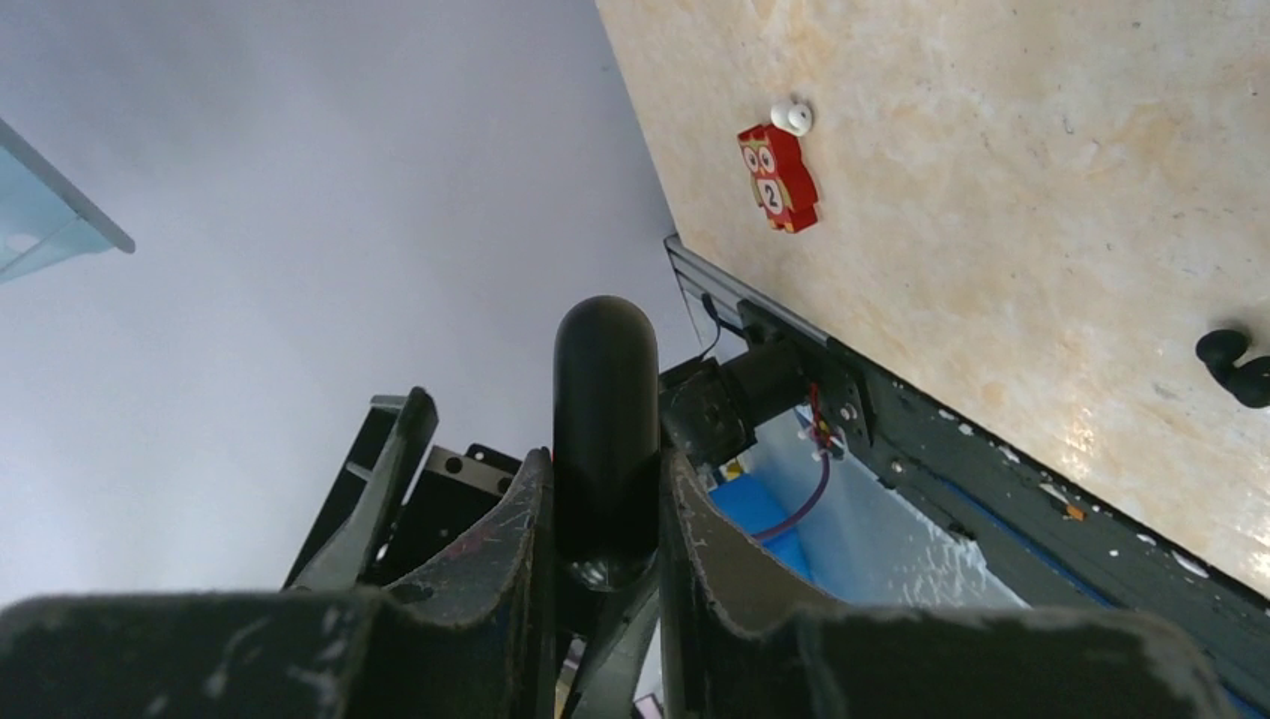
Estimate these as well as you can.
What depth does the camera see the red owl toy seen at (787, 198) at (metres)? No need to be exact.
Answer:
0.41 metres.
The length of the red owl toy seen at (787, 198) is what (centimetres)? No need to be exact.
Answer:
7 centimetres.
